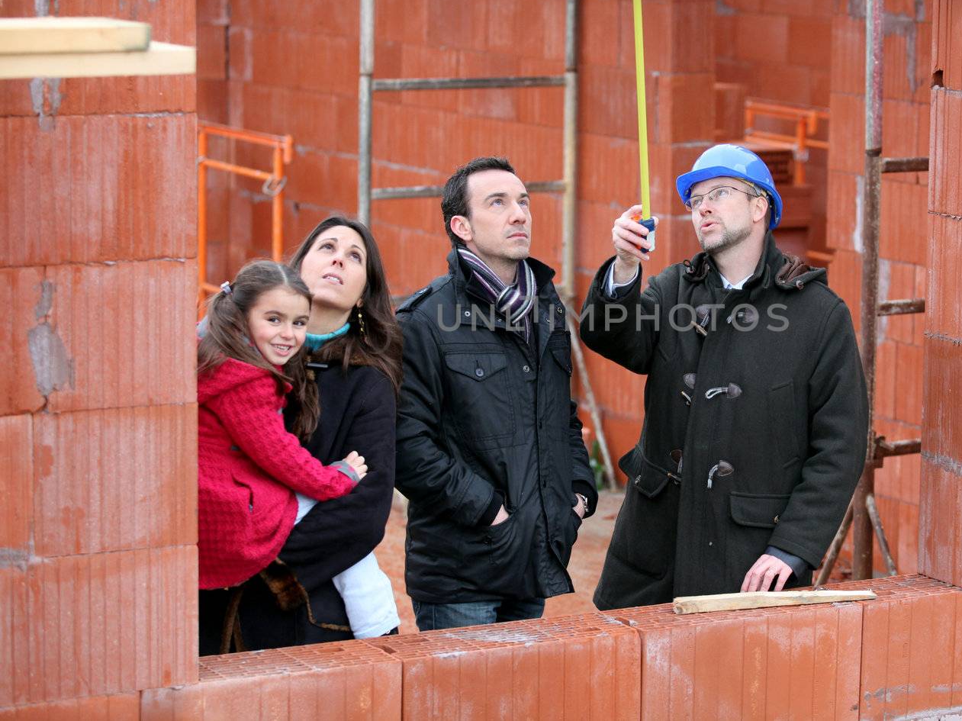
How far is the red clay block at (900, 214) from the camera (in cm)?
1528.1
